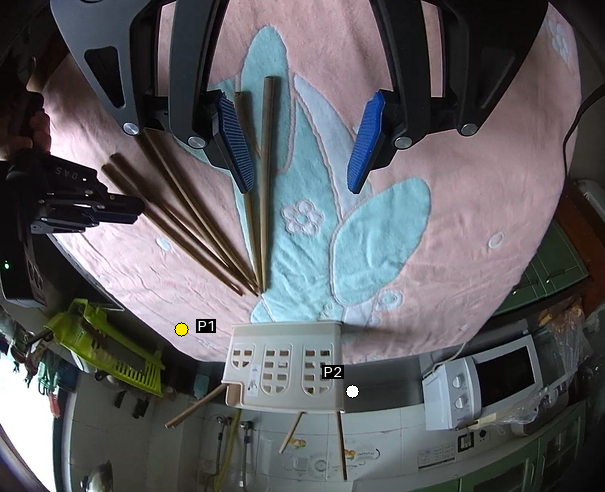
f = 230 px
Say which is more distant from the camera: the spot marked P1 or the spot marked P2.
the spot marked P2
